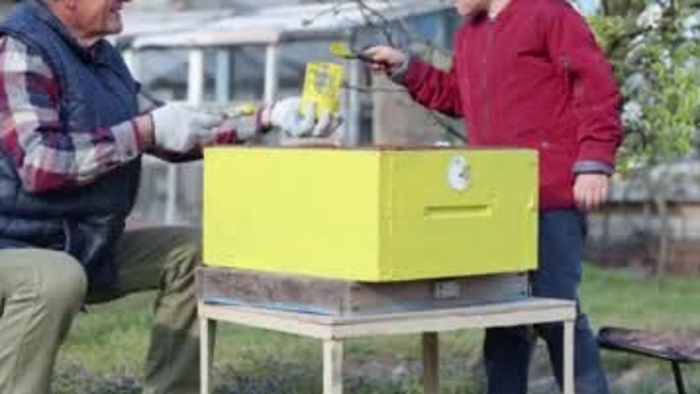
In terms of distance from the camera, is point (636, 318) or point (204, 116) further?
point (636, 318)

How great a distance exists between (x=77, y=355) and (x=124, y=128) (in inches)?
118

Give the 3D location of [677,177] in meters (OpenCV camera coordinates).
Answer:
(3.07, -0.19, 14.61)

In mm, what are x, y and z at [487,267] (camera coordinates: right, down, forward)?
(371, 191, 4207)

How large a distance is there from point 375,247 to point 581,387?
143 cm

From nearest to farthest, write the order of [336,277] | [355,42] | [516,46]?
1. [336,277]
2. [516,46]
3. [355,42]

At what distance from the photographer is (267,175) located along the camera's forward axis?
4.12 meters

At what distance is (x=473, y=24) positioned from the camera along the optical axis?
5.08 metres

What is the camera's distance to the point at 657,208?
15121mm

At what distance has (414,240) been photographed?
3.95m

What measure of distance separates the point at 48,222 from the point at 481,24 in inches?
61.7

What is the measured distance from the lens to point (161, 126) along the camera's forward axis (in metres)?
4.43

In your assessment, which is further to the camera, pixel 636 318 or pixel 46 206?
pixel 636 318

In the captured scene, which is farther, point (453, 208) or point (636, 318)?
point (636, 318)

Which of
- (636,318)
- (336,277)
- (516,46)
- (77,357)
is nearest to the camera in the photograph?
(336,277)

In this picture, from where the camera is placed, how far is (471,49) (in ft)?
16.5

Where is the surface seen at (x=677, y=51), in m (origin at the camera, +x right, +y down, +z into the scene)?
(1.26, -0.56, 5.96)

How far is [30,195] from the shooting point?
438 cm

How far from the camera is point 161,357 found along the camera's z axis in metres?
4.95

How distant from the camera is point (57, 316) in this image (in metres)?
4.20

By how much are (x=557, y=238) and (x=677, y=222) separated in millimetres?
11477

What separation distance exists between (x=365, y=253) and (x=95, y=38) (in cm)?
132

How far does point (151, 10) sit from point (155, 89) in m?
5.19
